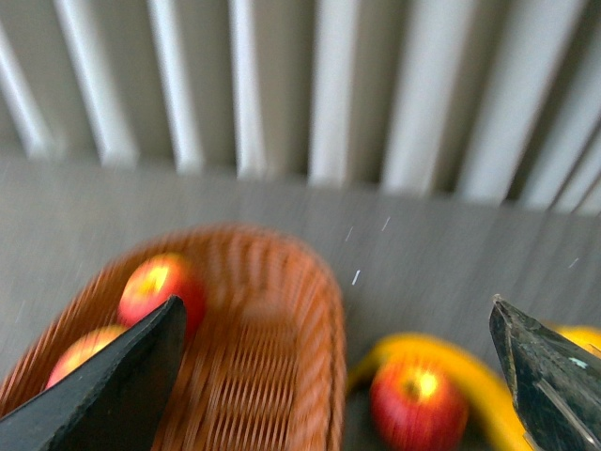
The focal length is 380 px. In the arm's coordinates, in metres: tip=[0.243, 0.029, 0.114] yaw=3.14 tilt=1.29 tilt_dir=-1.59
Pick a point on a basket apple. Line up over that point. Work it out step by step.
Basket apple: at (420, 411)
Spot straight below the gripper: below the image
Error right in the image ~ 0.084 m
Error up in the image ~ 0.028 m
Image right, in the arm's axes = (cos(yaw), sin(yaw)) = (cos(3.14), sin(3.14)) = (-1.000, 0.002)
Image up, in the arm's axes = (-sin(yaw), cos(yaw)) = (-0.002, -1.000)
Move = error right * image right + error up * image up = 0.084 * (-1.000, 0.002) + 0.028 * (-0.002, -1.000) = (-0.084, -0.028) m
Target = tip + move = (0.243, 0.029) + (-0.084, -0.028) = (0.159, 0.001) m
Length of the move = sqrt((-0.084)**2 + (-0.028)**2) = 0.089 m
Lined up already (within 0.02 m)? 0.089 >= 0.02, so no
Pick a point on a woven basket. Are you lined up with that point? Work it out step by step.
Woven basket: at (259, 385)
Spot straight below the gripper: below the image
Error right in the image ~ -0.023 m
Error up in the image ~ 0.061 m
Image right, in the arm's axes = (cos(yaw), sin(yaw)) = (cos(3.14), sin(3.14)) = (-1.000, 0.002)
Image up, in the arm's axes = (-sin(yaw), cos(yaw)) = (-0.002, -1.000)
Move = error right * image right + error up * image up = -0.023 * (-1.000, 0.002) + 0.061 * (-0.002, -1.000) = (0.023, -0.061) m
Target = tip + move = (0.243, 0.029) + (0.023, -0.061) = (0.266, -0.032) m
Length of the move = sqrt(0.023**2 + (-0.061)**2) = 0.065 m
Lined up (within 0.02 m)? 0.065 >= 0.02, so no
